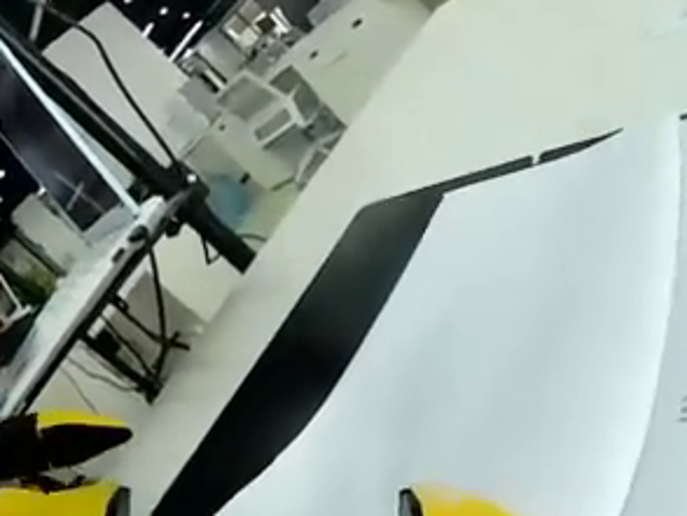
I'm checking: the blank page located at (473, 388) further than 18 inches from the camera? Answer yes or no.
No.
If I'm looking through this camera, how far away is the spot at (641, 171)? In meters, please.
0.216 meters.
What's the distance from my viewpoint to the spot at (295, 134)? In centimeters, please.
329.8 centimeters.
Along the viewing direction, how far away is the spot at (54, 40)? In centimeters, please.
382.0 centimeters.
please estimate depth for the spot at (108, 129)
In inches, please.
21.1 inches.
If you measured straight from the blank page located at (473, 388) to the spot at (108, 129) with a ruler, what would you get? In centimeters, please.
51.7 centimeters.
